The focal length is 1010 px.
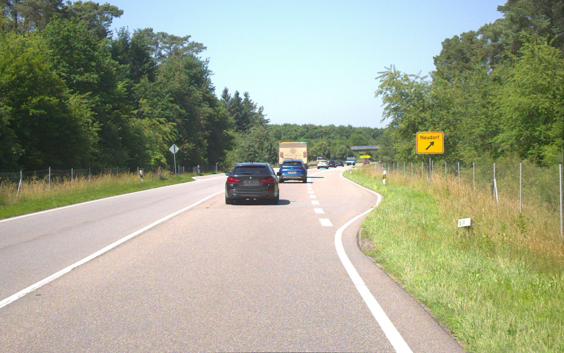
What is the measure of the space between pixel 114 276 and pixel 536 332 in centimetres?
636

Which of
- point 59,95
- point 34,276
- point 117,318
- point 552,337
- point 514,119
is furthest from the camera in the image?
point 514,119

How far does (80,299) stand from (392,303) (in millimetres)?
3375

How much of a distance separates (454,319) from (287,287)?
2962mm

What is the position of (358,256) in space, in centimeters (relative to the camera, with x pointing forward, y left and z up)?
(1617, -126, -133)

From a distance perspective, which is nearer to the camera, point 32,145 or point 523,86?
point 32,145

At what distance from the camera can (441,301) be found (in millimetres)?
10589

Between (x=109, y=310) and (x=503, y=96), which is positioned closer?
(x=109, y=310)

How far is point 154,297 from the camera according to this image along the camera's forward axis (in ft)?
36.6

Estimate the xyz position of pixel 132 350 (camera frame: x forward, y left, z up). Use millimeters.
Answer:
(8095, 1192, -1416)

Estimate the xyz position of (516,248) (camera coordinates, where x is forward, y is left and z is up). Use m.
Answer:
(14.61, -3.43, -1.08)

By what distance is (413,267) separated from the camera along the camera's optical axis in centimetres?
1366

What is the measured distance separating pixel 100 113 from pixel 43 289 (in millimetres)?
56243

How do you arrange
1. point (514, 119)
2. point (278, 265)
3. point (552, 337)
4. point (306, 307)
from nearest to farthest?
point (552, 337), point (306, 307), point (278, 265), point (514, 119)

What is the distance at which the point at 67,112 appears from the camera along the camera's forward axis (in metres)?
57.4

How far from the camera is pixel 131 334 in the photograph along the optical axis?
28.9 ft

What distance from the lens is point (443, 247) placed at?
17.1m

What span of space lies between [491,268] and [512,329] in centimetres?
472

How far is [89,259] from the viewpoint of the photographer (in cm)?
1521

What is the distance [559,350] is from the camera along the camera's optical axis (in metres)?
7.92

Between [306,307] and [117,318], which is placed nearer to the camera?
[117,318]

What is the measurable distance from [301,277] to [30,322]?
4.67m

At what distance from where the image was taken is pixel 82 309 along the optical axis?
33.9 feet
